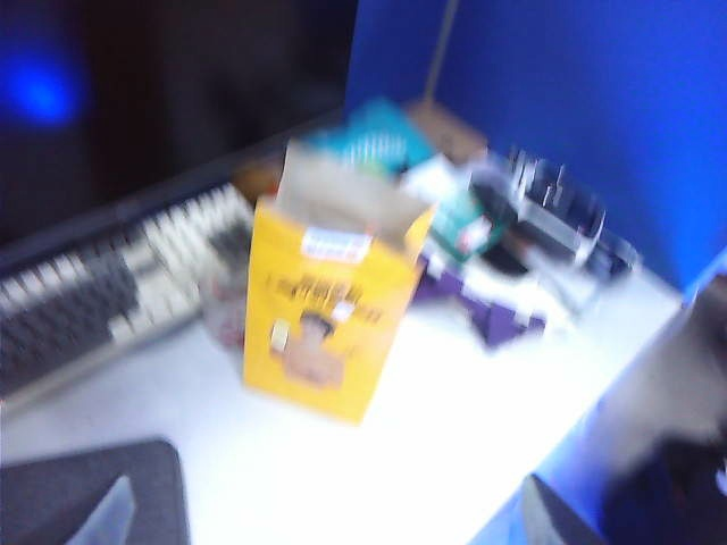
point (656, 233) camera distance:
32.7 inches
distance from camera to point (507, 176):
35.3 inches
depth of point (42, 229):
19.4 inches
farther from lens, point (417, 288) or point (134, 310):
Point (417, 288)
